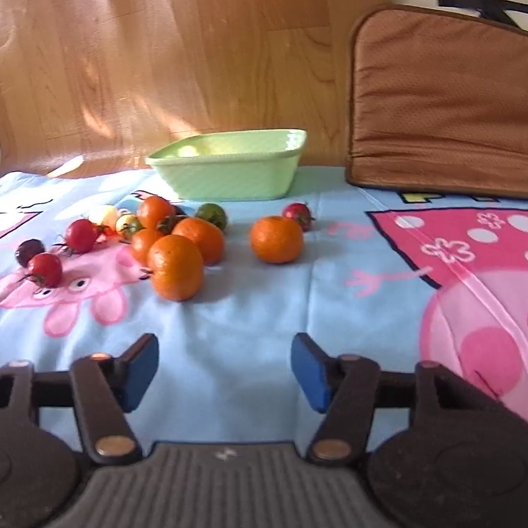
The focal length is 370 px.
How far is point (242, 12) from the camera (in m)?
0.428
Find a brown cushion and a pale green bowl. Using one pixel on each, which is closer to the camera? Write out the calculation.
Brown cushion: pixel (459, 104), depth ≈ 40.7 cm
Pale green bowl: pixel (255, 164), depth ≈ 35.4 cm
Comparison: 35.4 < 40.7
Closer to the camera: pale green bowl
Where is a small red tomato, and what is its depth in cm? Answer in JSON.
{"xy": [44, 268], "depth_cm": 26.9}
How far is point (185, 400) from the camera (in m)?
0.168
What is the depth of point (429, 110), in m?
0.429
